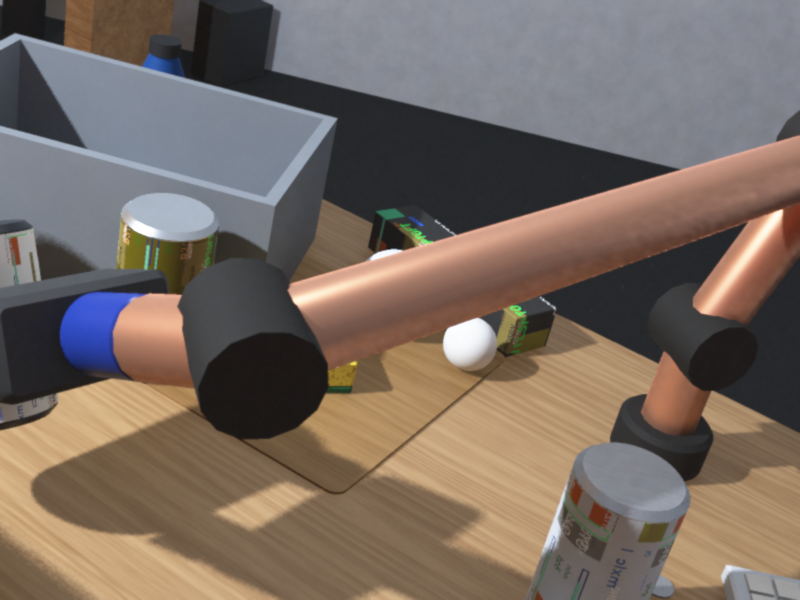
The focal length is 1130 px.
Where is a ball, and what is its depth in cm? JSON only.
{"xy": [470, 345], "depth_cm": 87.8}
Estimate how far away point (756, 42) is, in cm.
362.7
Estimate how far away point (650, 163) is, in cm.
384.7
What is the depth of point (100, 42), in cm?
304.3
